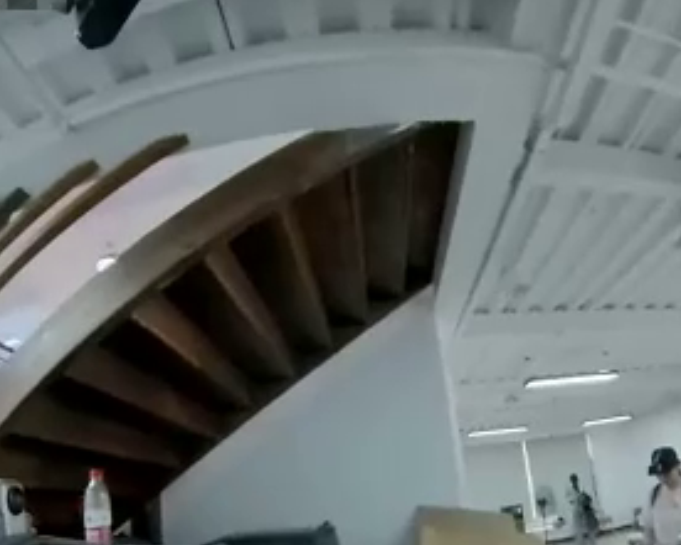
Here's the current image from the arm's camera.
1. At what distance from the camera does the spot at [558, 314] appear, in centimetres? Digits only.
291.6
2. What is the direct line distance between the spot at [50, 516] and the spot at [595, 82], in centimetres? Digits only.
294.7
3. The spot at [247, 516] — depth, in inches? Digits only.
67.8
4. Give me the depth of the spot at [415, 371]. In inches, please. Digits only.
84.6
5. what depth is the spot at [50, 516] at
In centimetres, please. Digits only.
123.6
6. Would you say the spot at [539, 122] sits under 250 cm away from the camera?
Yes.
